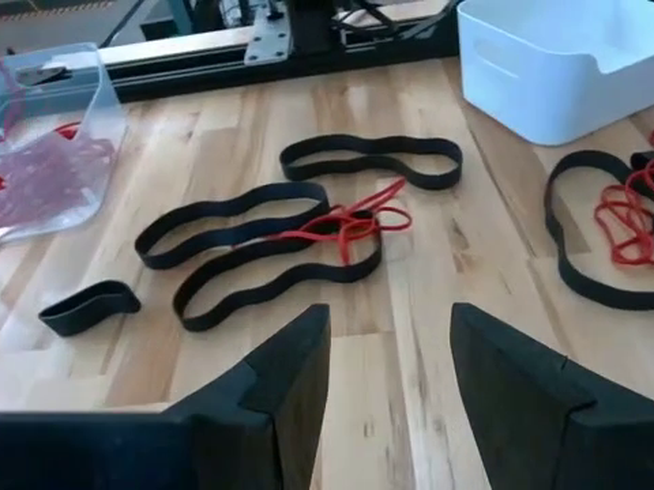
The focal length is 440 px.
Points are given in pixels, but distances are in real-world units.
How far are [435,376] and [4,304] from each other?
30.5 centimetres

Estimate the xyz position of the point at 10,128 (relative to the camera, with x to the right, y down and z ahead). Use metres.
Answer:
(-0.352, -0.130, 0.513)

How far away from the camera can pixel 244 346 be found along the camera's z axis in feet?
0.882

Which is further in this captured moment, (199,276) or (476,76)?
(476,76)

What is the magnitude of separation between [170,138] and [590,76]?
378 mm

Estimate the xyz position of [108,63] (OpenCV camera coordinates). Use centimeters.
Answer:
(-28.5, -23.8, 59.5)

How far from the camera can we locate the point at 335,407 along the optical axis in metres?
0.232

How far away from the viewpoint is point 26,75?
0.489m

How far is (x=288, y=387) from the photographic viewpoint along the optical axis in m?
0.064

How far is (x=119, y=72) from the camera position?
1.836ft

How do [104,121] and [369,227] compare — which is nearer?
[369,227]

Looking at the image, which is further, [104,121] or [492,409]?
[104,121]

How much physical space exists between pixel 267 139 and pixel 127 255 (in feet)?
0.543

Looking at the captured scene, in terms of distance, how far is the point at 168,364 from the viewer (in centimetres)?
26.9

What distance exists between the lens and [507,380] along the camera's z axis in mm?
73

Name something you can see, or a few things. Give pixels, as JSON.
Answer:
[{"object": "red band", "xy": [353, 223]}]

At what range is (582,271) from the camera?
0.262 metres

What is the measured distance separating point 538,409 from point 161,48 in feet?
2.186
